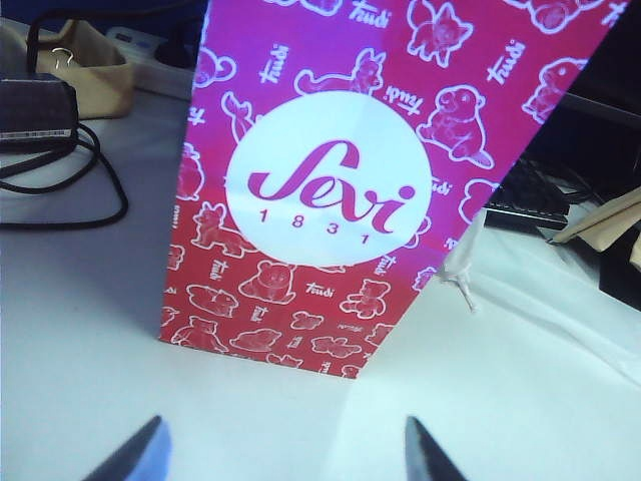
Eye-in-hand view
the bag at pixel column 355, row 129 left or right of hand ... Right
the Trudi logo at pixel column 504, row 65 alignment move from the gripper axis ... Right: 6.4 centimeters, up: 5.8 centimeters
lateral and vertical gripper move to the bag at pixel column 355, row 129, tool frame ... Right: 1.8 centimeters, up: 3.5 centimeters
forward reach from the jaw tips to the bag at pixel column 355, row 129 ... 9.9 centimeters
